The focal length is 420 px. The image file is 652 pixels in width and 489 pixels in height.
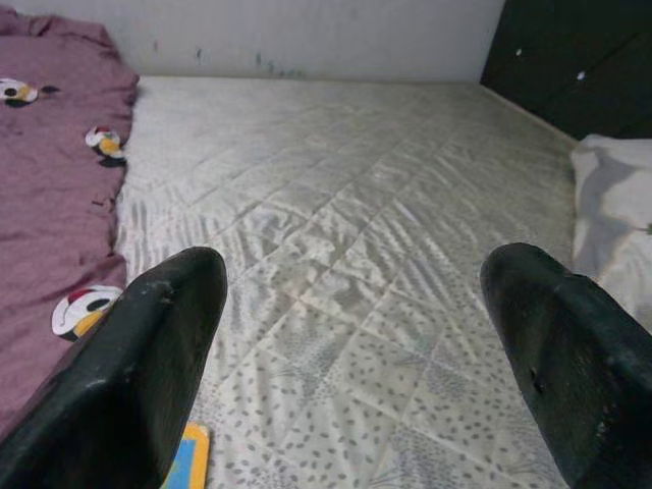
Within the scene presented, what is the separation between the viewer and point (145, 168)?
0.801 m

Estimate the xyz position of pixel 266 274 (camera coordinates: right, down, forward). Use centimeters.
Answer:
(-9.0, 4.2, 60.8)

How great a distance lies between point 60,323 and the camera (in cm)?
46.7

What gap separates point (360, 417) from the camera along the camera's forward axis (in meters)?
0.448

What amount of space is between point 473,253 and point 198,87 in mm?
898

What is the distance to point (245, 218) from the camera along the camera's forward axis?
2.333 ft

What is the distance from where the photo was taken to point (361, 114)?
115.8cm

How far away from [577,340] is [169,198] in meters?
0.746

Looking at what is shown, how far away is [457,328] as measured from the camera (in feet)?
1.858

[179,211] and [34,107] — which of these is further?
[34,107]

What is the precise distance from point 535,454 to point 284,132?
0.820 m

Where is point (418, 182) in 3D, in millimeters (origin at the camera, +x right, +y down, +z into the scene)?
(195, -135, 887)

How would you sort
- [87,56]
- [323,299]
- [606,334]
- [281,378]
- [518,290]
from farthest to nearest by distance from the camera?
[87,56], [323,299], [281,378], [518,290], [606,334]

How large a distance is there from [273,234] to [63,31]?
859 mm

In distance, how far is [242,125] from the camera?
100.3cm

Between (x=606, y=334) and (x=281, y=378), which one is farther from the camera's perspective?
(x=281, y=378)

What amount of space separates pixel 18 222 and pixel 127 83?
55.1 centimetres

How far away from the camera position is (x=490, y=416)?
46.7cm

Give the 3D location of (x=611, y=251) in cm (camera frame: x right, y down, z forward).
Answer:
(39.9, 0.7, 57.5)

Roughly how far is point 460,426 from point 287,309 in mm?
254

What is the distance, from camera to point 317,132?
1026 mm

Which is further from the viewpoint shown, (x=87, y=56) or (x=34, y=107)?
(x=87, y=56)

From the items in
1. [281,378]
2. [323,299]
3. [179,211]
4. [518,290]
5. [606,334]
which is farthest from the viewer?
[179,211]
